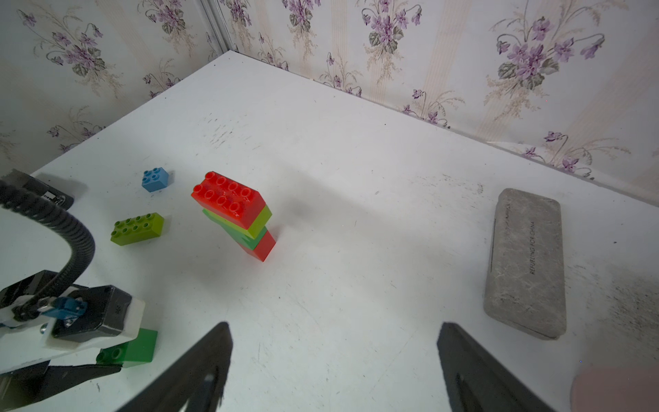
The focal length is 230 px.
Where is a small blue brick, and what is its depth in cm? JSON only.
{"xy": [154, 181], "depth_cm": 41.1}
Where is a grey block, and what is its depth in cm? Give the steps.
Location: (525, 286)
Edge pixels: (523, 331), (537, 195)
Size in pixels = √((537 - 523)² + (331 - 195)²) = 137 px
Physical size ≈ 16.2 cm
Depth = focal length × physical size / size in pixels = 230 × 16.2 / 137 = 27.2 cm
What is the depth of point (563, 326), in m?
0.23
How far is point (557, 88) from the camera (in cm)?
33.7
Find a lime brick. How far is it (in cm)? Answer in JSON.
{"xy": [136, 229], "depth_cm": 35.9}
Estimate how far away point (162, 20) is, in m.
0.59
